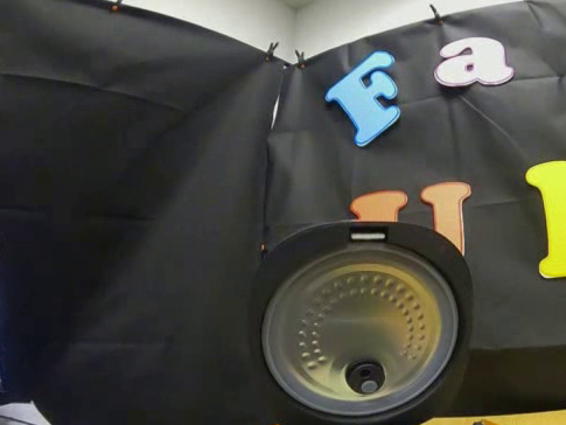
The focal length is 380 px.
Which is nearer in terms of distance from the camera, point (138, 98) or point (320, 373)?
point (320, 373)

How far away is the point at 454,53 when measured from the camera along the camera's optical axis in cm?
87.6

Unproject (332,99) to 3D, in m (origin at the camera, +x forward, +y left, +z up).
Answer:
(1.103, -0.132, 0.399)

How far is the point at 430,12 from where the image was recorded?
100.7 centimetres

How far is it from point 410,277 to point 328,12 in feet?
6.053

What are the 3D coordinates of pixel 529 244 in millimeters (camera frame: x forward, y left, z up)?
(645, -506, -61)

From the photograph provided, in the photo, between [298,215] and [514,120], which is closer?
[514,120]

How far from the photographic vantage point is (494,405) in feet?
1.972

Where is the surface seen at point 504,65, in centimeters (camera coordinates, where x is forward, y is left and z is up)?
(77.0, -52.5, 46.1)

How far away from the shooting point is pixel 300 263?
30.3cm

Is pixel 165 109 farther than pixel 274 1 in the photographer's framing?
No

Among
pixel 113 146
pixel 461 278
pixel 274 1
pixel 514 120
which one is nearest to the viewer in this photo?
pixel 461 278

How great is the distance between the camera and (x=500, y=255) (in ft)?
2.242

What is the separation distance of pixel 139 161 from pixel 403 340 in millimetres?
798

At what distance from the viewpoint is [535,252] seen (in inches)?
24.86

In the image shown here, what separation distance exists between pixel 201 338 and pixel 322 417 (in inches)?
24.94

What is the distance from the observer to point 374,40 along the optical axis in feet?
3.537

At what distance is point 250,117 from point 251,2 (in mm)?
1072

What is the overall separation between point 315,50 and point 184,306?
42.27 inches

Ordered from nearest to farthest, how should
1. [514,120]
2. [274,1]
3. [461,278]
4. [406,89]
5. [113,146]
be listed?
[461,278], [514,120], [113,146], [406,89], [274,1]

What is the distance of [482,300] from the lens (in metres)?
0.681

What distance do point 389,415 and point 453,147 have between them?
28.75 inches

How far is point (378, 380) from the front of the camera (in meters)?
0.311
